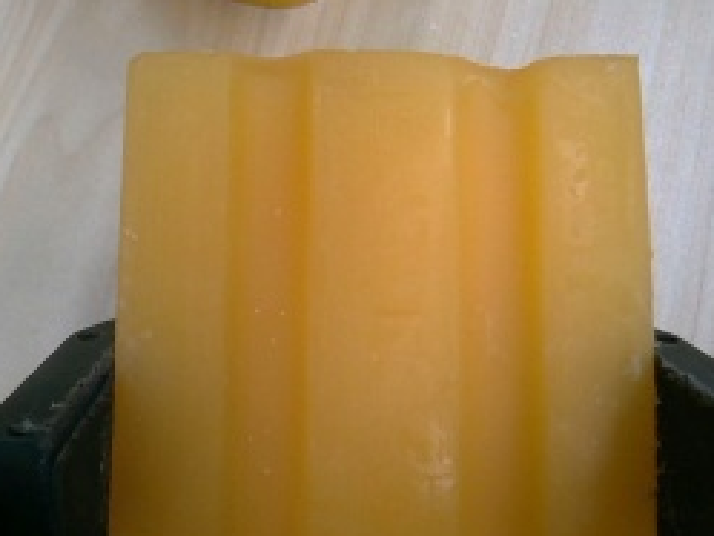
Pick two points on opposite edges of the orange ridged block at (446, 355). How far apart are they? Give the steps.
Actual span ≈ 6.7 cm
Endpoints: (116, 355), (652, 355)
Span in pixels = 652 − 116 = 536 px
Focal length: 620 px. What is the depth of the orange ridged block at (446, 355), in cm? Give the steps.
Depth = focal length × actual span / span in pixels = 620 × 6.7 / 536 = 7.8 cm
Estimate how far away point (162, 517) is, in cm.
7.7
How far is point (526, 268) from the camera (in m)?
0.078
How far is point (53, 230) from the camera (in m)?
0.161
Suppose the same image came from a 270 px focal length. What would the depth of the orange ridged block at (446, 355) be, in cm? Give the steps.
Depth = focal length × actual span / span in pixels = 270 × 6.7 / 536 = 3.4 cm
